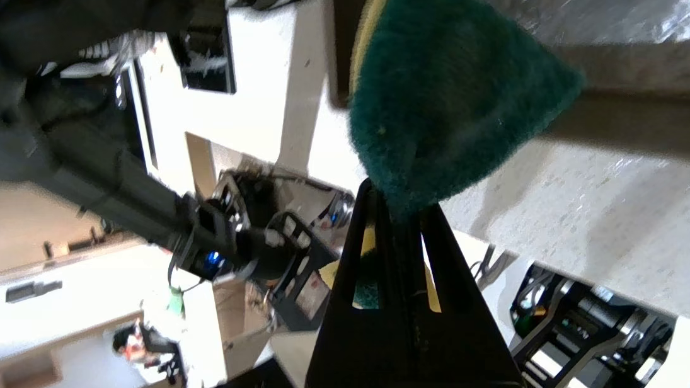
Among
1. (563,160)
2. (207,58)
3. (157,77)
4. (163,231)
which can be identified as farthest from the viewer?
(157,77)

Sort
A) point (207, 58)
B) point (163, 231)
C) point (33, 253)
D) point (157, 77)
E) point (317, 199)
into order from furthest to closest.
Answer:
point (33, 253) → point (317, 199) → point (157, 77) → point (207, 58) → point (163, 231)

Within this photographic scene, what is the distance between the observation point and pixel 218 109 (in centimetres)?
81.2

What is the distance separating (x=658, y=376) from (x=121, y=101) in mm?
1502

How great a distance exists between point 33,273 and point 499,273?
3.20m

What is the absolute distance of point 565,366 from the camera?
2.787ft

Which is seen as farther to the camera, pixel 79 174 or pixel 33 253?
pixel 33 253

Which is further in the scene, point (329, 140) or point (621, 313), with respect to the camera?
point (621, 313)

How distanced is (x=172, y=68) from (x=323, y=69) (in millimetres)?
650

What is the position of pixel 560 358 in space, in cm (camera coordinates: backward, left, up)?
(-90.5, -49.5, -37.8)

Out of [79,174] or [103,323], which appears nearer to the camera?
[79,174]

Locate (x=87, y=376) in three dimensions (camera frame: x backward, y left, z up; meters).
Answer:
(-4.281, 2.742, -1.948)

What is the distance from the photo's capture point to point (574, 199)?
28.8 centimetres

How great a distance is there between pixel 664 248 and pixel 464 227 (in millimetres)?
158

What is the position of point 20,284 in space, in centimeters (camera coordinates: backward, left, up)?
(-283.5, 226.5, -63.3)

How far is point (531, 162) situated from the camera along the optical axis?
31.0cm

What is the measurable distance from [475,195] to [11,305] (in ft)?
11.56

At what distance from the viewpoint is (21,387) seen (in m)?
4.06

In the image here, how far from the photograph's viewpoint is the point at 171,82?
1044mm

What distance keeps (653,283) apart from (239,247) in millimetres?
520

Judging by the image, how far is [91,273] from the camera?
10.132 feet

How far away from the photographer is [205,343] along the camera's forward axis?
1.52 m

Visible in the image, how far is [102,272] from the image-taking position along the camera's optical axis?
3.13m
